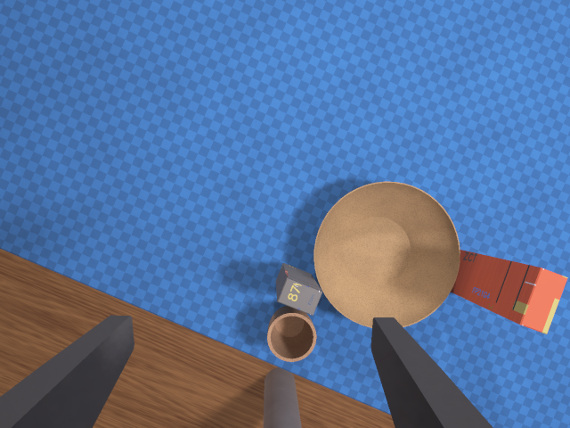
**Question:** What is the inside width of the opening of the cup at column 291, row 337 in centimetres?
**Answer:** ~4.2 centimeters.

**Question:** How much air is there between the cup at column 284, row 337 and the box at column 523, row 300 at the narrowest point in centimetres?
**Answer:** ~15.3 centimeters.

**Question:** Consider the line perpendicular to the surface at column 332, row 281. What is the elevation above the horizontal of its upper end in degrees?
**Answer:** ~43°.

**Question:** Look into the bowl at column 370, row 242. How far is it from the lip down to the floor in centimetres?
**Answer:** ~4.0 centimeters.

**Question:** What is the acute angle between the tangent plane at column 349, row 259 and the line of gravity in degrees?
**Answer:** ~90°.

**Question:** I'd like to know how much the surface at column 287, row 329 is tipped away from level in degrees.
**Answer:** ~0°.

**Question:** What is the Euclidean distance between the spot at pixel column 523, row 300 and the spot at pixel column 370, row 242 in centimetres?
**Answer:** ~15.9 centimeters.

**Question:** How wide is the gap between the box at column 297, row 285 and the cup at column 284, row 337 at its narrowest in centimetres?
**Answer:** ~1.2 centimeters.

